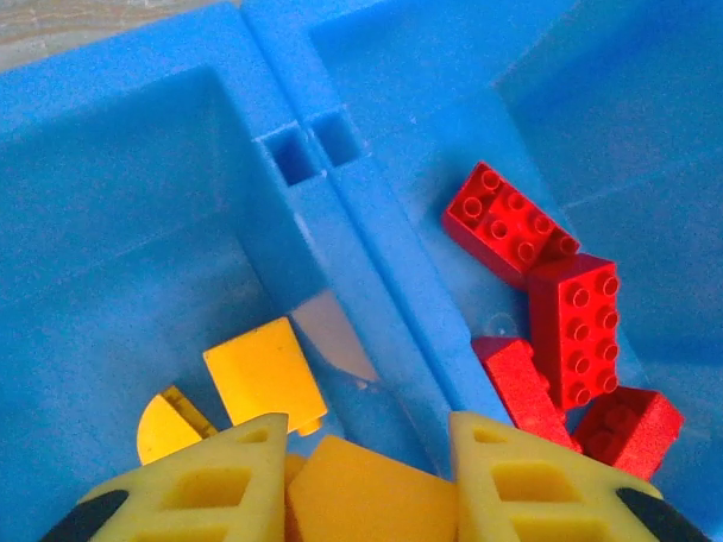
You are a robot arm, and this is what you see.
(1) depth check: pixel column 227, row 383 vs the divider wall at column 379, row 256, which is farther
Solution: Pixel column 227, row 383 is deeper.
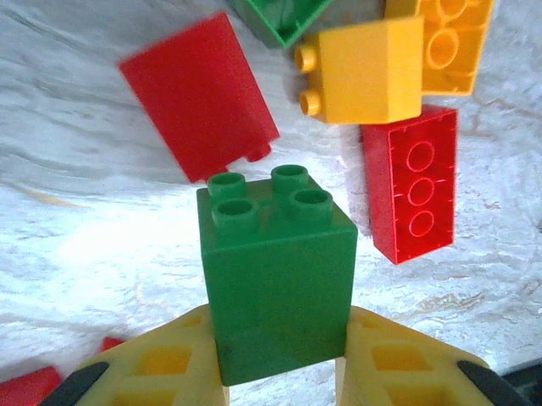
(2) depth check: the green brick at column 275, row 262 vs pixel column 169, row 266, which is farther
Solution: Pixel column 169, row 266 is deeper.
